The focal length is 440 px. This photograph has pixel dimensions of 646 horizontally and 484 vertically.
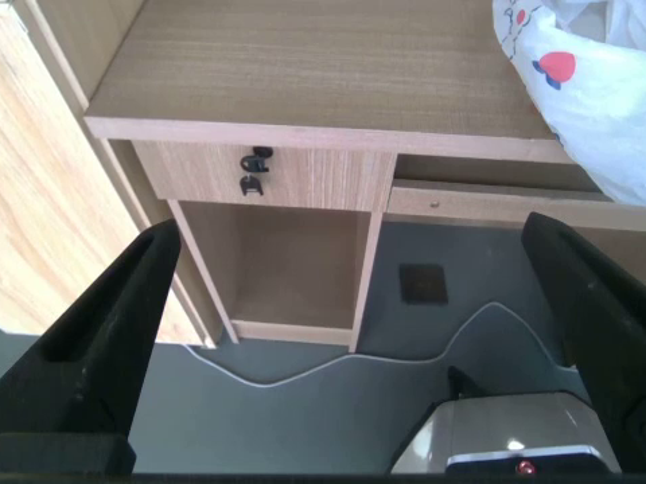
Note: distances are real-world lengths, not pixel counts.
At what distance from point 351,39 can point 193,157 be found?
0.753 ft

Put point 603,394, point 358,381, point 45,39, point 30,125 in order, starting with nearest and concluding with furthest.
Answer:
point 603,394
point 45,39
point 30,125
point 358,381

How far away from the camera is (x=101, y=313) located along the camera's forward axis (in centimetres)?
9.4

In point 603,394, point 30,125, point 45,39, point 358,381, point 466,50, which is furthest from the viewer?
point 358,381

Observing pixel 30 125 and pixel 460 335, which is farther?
pixel 460 335

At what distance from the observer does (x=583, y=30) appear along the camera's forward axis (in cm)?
53.4

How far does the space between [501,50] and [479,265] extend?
29.51 inches

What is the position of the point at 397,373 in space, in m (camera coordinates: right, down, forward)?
(0.169, 0.303, 1.015)

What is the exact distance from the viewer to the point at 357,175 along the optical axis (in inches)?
20.16

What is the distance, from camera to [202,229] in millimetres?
706

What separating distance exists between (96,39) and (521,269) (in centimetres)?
108.4

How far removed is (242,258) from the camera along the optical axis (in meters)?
1.000

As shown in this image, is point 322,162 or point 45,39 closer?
point 45,39

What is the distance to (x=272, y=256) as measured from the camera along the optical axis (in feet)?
3.388

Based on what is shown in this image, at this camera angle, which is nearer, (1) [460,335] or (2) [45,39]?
(2) [45,39]

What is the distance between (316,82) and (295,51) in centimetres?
5.9

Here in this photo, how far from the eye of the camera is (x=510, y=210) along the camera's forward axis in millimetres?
550

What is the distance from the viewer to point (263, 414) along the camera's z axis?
3.147 feet

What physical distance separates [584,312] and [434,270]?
1083 millimetres

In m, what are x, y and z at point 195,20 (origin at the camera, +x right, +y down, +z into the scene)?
(-0.154, -0.266, 0.529)

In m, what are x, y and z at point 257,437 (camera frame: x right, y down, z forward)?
(-0.142, 0.421, 0.932)

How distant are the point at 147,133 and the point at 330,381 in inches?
28.64

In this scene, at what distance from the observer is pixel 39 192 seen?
1.804 ft
